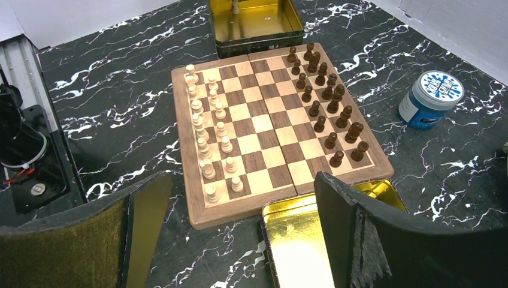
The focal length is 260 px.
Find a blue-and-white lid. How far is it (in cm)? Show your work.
Location: (441, 86)
Endpoints: (420, 83), (463, 90)
Apparent size = √((463 − 420)² + (90 − 83)²) = 44 px
True size ≈ 6.0 cm
Distance = focal length × true size / apparent size = 260 × 6.0 / 44 = 35.5 cm
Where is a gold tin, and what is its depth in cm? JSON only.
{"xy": [290, 223], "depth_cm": 34.6}
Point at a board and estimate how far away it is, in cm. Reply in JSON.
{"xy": [279, 153], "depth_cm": 37.6}
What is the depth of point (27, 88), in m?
0.490
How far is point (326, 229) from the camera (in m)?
0.127
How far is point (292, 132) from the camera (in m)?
0.394
